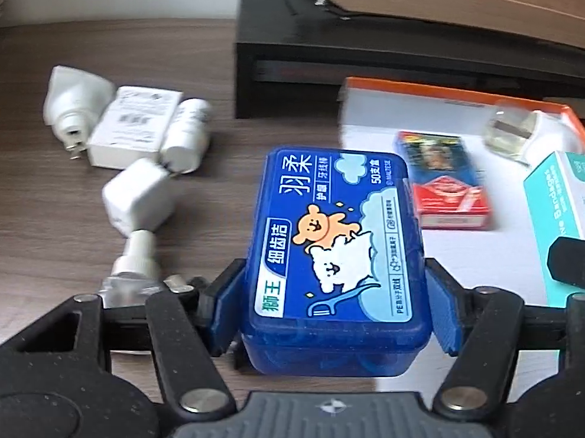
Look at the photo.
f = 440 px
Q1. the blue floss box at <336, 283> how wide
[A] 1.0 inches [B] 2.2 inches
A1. [B]

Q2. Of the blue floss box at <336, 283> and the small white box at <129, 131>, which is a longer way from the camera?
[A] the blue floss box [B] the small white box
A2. [B]

